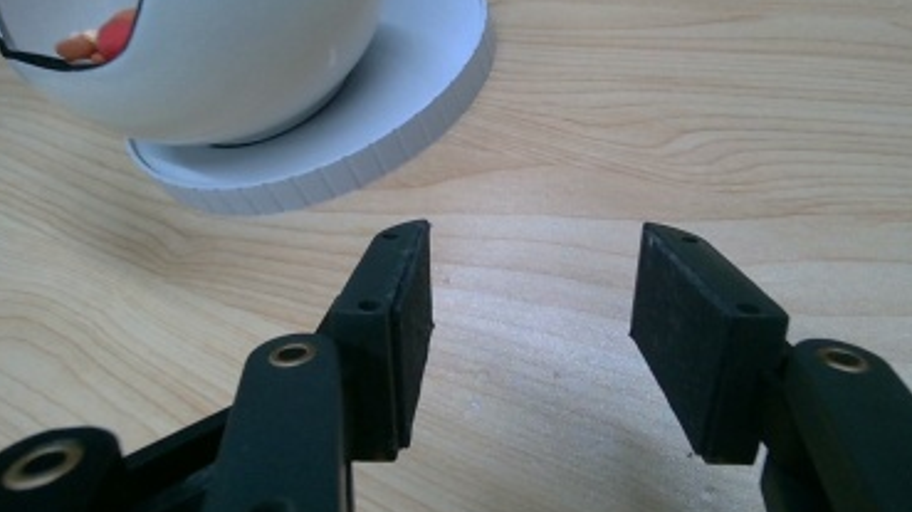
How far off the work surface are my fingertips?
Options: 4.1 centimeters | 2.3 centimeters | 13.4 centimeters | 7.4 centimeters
4.1 centimeters
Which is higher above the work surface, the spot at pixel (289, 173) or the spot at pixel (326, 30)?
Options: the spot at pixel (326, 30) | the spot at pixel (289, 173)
the spot at pixel (326, 30)
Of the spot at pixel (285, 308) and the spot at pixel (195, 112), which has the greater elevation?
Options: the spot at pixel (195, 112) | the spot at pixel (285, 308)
the spot at pixel (195, 112)
